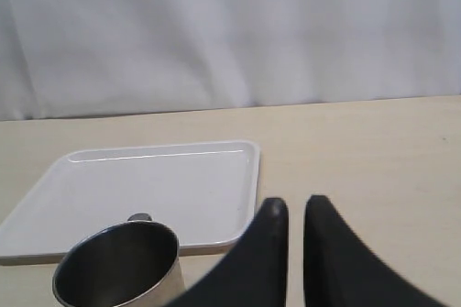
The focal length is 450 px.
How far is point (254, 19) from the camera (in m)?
0.666
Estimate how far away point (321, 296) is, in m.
0.083
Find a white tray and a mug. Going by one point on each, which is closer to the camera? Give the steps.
White tray: at (196, 188), depth ≈ 53.8 cm
Mug: at (121, 273), depth ≈ 35.8 cm
Comparison: 35.8 < 53.8
Closer: mug
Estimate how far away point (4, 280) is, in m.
0.426
